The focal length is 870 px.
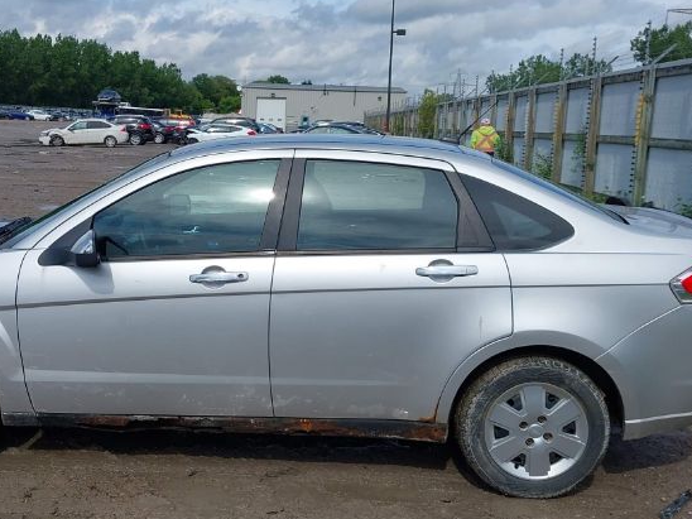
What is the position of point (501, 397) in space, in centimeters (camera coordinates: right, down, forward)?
(75, 67, 431)

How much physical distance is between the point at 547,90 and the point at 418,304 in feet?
59.2

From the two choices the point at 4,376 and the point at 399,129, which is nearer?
the point at 4,376

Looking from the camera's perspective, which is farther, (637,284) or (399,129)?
(399,129)

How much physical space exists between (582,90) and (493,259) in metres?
15.0

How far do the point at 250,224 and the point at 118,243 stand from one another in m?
0.68

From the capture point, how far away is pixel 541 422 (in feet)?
14.2

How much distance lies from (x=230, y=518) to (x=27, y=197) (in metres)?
15.0

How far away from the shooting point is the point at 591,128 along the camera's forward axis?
17002 millimetres

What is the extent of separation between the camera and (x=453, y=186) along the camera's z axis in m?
4.46

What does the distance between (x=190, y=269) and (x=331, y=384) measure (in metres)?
0.89

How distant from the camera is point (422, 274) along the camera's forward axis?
13.9ft

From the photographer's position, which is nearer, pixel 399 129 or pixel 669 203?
pixel 669 203

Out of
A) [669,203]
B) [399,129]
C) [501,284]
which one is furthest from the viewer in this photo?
[399,129]

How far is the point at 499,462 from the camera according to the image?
4359 millimetres

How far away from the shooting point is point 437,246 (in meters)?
4.33

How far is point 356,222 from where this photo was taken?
4.40m

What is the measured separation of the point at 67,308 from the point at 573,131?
1606cm

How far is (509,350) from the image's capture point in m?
4.27

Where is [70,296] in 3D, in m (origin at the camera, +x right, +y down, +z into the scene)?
(-1.37, 0.18, 4.26)

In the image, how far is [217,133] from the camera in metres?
41.8

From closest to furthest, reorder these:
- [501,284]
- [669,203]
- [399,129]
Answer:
[501,284] < [669,203] < [399,129]

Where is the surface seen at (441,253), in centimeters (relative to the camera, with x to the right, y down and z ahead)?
(46, -3, 430)
